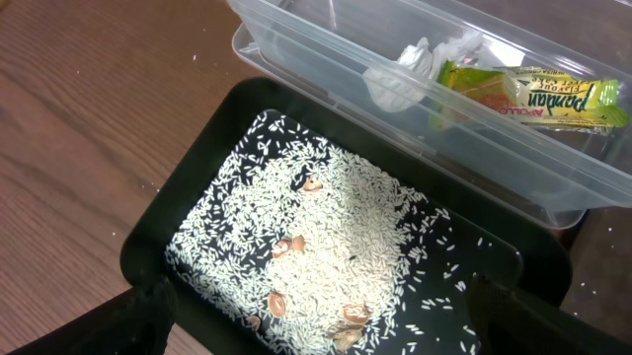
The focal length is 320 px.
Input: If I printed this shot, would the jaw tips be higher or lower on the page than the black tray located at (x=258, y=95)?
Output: lower
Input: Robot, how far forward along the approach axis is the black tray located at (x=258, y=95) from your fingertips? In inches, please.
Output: 8.1
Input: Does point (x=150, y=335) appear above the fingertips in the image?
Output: no
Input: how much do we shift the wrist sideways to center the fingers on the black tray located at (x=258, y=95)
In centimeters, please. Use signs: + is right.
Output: -5.1
